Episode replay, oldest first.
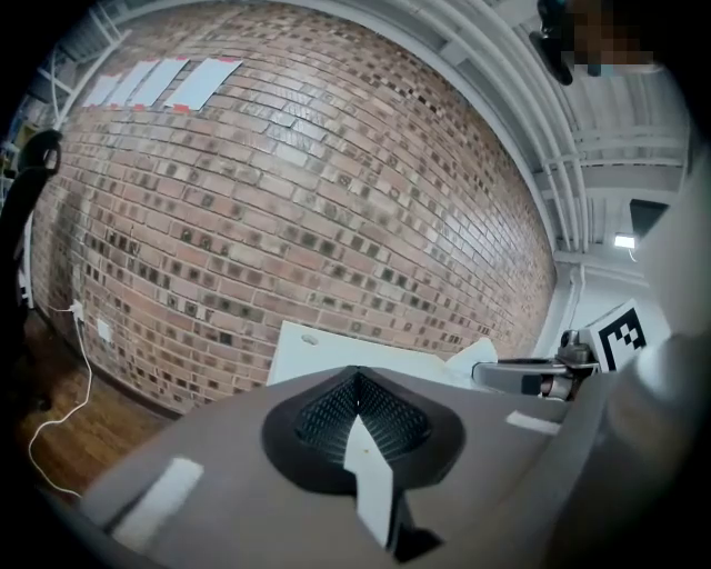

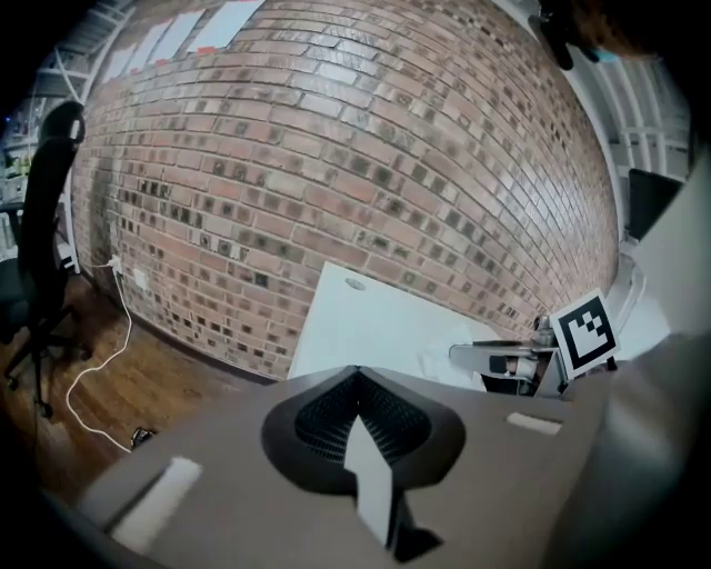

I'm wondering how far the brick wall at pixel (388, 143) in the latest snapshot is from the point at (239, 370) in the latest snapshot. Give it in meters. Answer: 1.083
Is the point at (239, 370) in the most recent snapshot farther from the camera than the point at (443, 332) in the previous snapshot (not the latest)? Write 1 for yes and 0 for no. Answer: 0
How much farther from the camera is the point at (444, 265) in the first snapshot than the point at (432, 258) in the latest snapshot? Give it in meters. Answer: 0.227
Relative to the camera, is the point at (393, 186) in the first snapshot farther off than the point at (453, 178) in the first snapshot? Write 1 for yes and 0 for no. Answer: 0
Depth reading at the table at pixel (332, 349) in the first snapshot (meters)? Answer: 0.495
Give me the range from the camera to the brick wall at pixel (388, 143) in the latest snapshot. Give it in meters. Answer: 0.368
